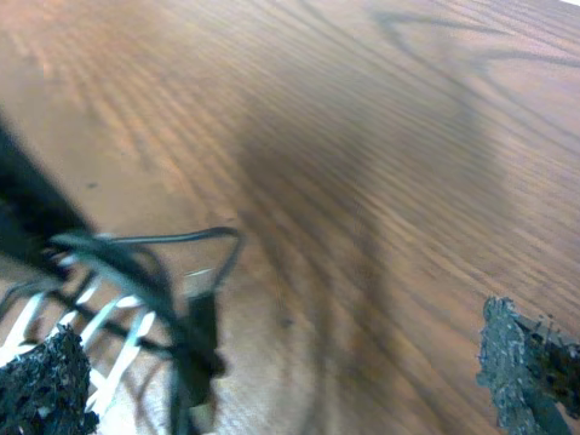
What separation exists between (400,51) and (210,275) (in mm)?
240

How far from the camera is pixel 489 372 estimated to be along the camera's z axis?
0.084m

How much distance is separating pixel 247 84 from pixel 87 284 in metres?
0.200

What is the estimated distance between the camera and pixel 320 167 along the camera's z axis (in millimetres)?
274

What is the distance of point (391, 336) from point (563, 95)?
218 millimetres

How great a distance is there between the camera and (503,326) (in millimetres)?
88

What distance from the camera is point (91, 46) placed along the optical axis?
38.7 cm

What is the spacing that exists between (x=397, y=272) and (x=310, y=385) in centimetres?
8.0

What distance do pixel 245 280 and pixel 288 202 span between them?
0.197ft

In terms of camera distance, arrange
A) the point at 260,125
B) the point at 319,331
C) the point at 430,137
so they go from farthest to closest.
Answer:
the point at 260,125
the point at 430,137
the point at 319,331

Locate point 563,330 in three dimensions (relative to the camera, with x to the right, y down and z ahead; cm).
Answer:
(13.8, 5.7, 20.3)

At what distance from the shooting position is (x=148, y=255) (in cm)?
25.3

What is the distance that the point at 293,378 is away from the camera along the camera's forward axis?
20.4 centimetres

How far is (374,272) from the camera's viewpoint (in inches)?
9.07

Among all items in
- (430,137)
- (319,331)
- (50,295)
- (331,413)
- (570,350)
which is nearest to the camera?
(570,350)

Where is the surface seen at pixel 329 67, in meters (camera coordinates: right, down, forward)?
(0.033, -0.125, 0.329)

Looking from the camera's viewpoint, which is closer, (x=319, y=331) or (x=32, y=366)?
(x=32, y=366)

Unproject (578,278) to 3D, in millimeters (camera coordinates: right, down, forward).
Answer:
(154, 33, 216)

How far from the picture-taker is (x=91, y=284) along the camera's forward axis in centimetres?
24.6

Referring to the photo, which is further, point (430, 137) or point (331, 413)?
point (430, 137)

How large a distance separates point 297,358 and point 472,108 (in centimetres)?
21.4

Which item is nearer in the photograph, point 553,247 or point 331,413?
point 331,413

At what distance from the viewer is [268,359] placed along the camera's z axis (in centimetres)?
21.1
